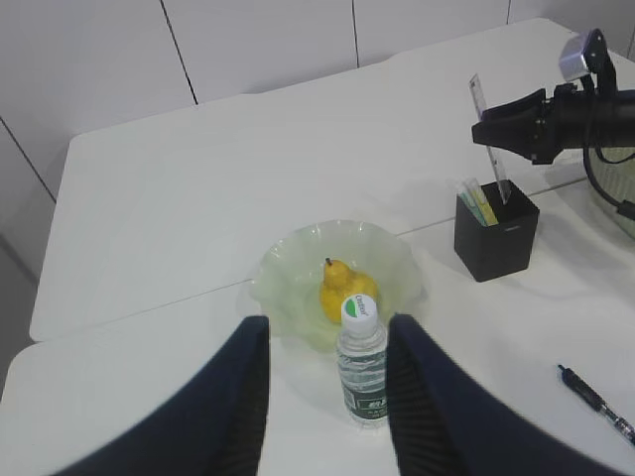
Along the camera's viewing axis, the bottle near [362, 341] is 0.434 m out.
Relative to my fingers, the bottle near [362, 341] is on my right.
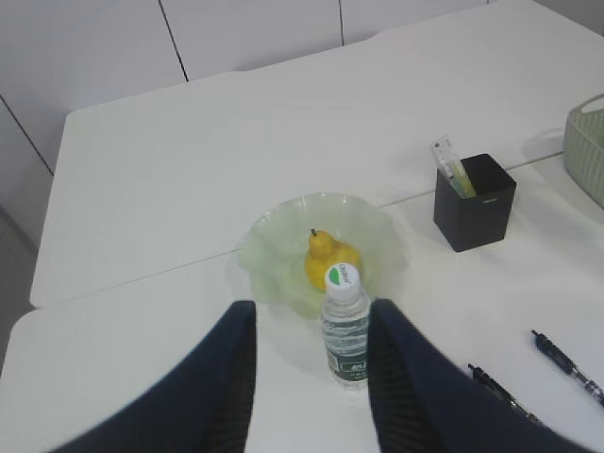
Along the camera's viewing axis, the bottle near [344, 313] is 0.437 m out.
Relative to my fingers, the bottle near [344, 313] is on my right.
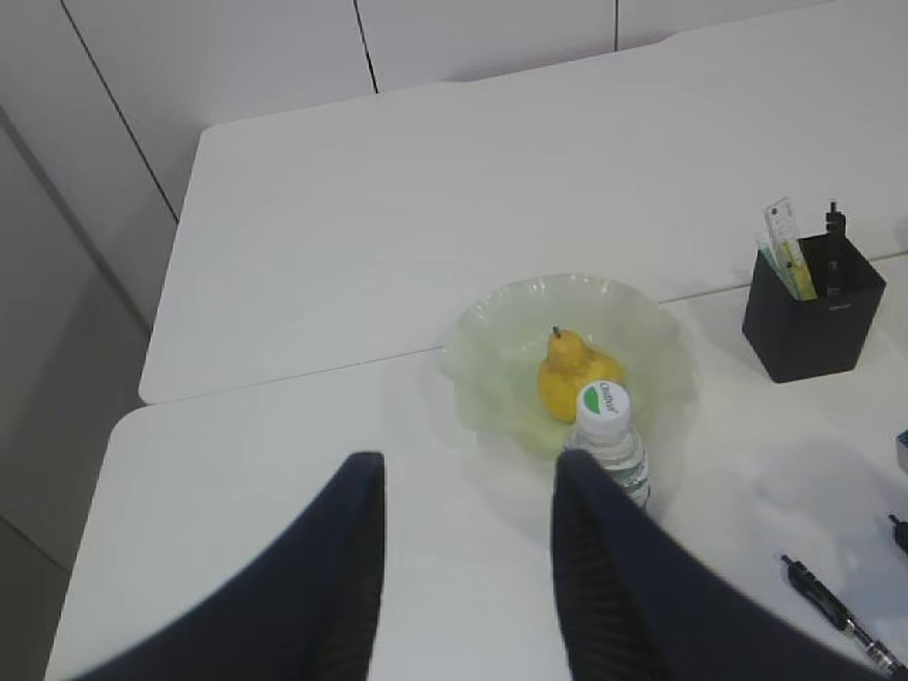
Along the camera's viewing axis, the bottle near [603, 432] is 0.417 m out.
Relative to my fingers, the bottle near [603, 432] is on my right.
